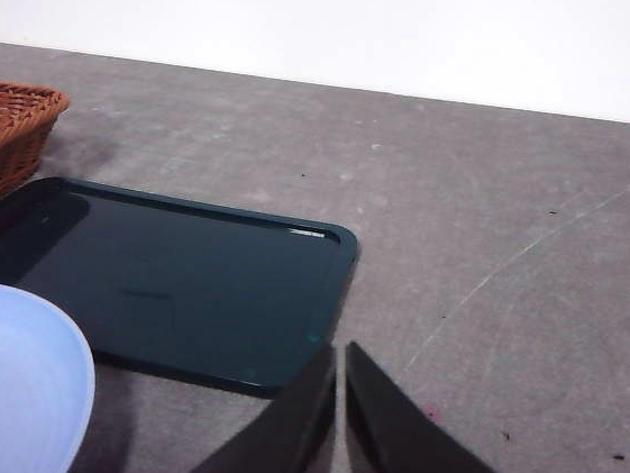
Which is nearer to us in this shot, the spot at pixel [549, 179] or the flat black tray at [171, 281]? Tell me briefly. Pretty sure it's the flat black tray at [171, 281].
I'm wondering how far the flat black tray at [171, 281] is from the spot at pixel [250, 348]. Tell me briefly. That's roughly 8.1 centimetres.
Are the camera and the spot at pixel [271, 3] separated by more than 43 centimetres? yes
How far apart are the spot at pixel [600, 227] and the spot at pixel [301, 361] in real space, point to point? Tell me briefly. My estimate is 29.1 centimetres.
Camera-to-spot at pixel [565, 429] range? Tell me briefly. It's 24.5 centimetres away.
